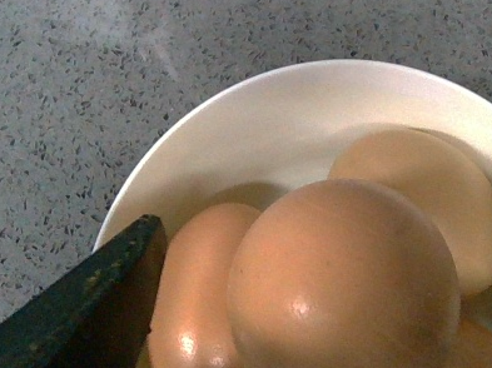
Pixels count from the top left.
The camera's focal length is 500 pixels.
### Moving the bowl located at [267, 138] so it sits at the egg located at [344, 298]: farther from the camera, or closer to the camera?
Closer.

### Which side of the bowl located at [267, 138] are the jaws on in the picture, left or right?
Right.

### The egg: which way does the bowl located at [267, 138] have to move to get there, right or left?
Right.

